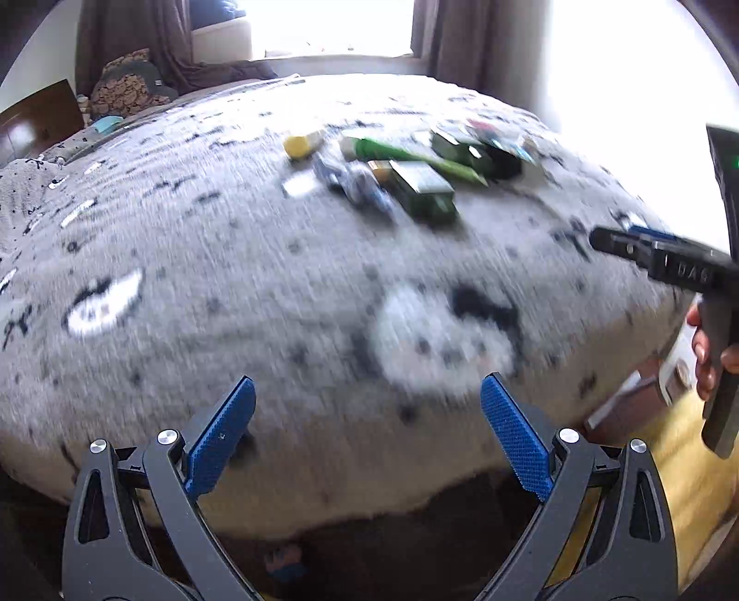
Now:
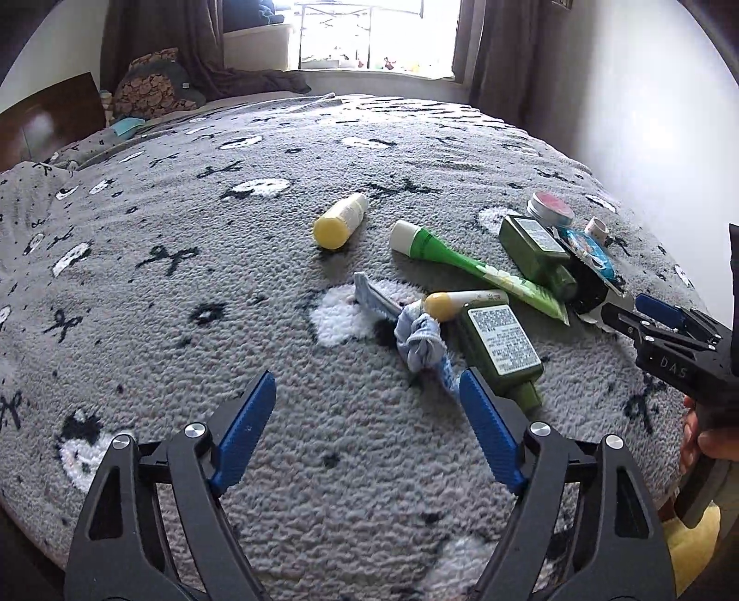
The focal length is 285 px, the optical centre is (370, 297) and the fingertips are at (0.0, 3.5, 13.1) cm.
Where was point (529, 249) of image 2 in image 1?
[449, 144]
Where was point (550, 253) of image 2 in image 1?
[466, 143]
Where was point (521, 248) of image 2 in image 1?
[444, 146]
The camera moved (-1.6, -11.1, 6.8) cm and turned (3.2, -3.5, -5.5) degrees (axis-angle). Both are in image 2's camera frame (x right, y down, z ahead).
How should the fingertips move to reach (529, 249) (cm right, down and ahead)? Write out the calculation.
Match in image 1: (449, 144)
Lens distortion: too large to triangulate
Estimated depth ≈ 22.7 cm
Right of the camera ≈ 14.5 cm
Down from the camera ≈ -4.3 cm
From the fingertips = (right, down, depth) - fingertips = (14.5, -4.3, 22.7) - (0.0, 3.5, 13.1) = (14.5, -7.8, 9.6) cm
Is that point where the fingertips would close? no
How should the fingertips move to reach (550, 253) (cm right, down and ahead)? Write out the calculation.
Match in image 1: (466, 143)
Lens distortion: too large to triangulate
Estimated depth ≈ 21.4 cm
Right of the camera ≈ 16.0 cm
Down from the camera ≈ -3.9 cm
From the fingertips = (right, down, depth) - fingertips = (16.0, -3.9, 21.4) - (0.0, 3.5, 13.1) = (16.0, -7.4, 8.3) cm
Is that point where the fingertips would close? no
